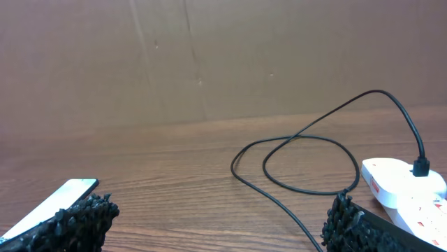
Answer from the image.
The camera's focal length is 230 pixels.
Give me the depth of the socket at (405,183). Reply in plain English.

The socket at (405,183) sits about 26.4 cm away.

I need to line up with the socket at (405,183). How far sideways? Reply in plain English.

Probably 21.5 cm right.

